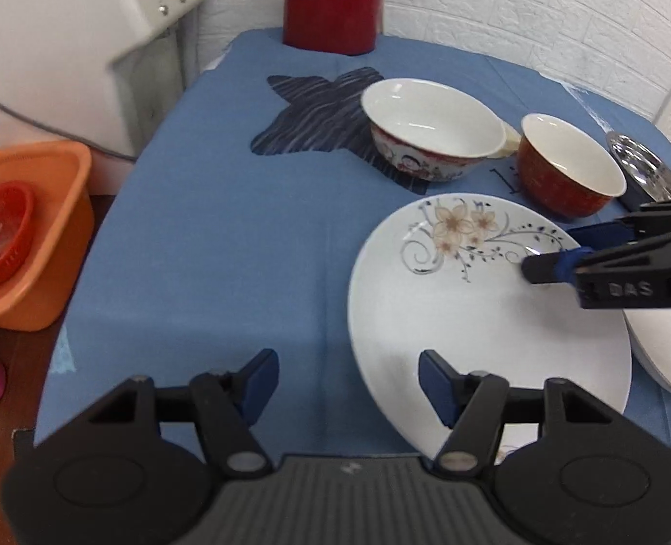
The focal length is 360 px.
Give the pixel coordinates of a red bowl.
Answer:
(568, 164)

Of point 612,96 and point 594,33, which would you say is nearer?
point 594,33

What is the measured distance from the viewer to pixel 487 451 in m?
0.061

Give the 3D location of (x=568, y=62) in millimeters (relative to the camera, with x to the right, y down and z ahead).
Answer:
(424, -391, 481)

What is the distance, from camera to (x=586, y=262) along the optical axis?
15.1 centimetres

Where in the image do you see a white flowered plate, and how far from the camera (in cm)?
(468,305), 20.6 cm

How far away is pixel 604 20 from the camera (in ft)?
1.271

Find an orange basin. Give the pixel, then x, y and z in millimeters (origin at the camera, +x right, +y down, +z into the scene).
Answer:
(63,249), at (-324, -26, 338)

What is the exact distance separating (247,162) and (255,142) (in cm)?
2.8

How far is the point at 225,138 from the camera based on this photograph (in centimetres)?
28.7

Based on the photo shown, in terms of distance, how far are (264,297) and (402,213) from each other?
0.094 metres

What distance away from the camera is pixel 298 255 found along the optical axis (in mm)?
223

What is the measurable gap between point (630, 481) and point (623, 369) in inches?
6.59

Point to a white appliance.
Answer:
[67, 19]

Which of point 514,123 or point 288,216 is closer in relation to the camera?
point 288,216

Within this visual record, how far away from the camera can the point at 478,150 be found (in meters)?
0.259

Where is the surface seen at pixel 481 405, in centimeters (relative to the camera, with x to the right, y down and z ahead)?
(3.6, 3.3, 8.0)

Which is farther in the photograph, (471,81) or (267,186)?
(471,81)

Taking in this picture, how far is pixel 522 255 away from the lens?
22.4 cm

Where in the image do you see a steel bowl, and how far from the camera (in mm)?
[643,164], 307 mm

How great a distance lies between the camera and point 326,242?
0.231m

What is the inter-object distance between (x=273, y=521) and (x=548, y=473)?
0.048 m
